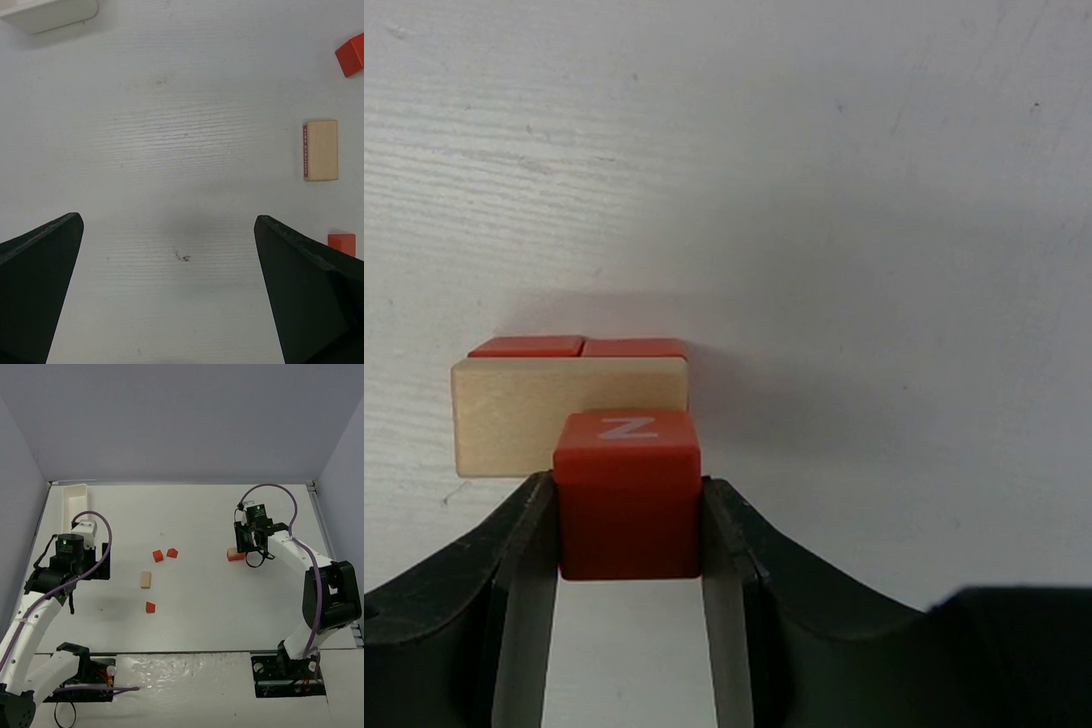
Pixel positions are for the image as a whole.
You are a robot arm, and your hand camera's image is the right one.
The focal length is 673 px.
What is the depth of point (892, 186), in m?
0.193
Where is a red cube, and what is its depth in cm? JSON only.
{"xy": [628, 493], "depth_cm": 13.5}
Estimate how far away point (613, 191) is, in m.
0.195
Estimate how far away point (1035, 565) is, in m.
0.221
